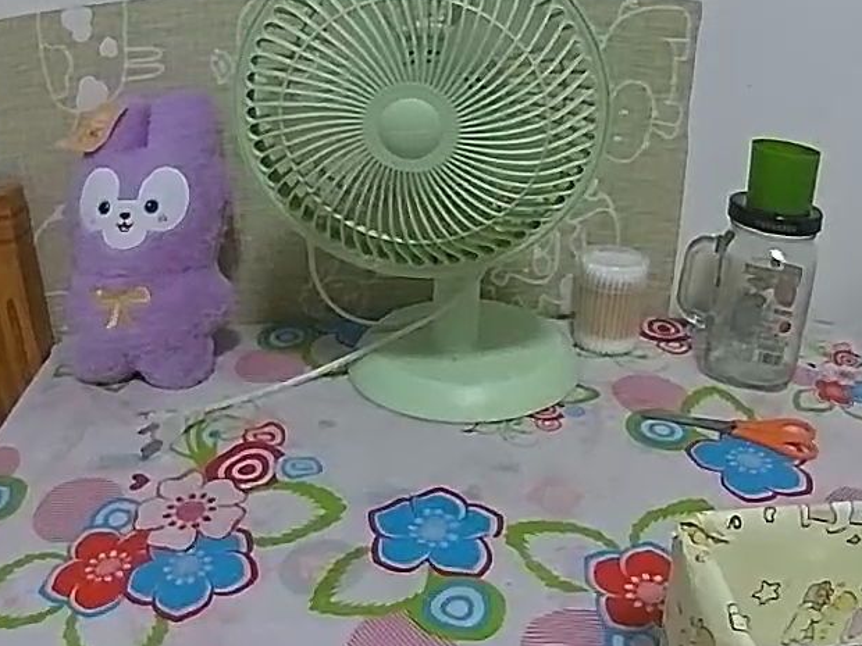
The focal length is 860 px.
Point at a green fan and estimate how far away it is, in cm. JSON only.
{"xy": [424, 85], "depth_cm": 42.8}
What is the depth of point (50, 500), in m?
0.497
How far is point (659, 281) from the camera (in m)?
0.736
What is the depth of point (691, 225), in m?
0.714
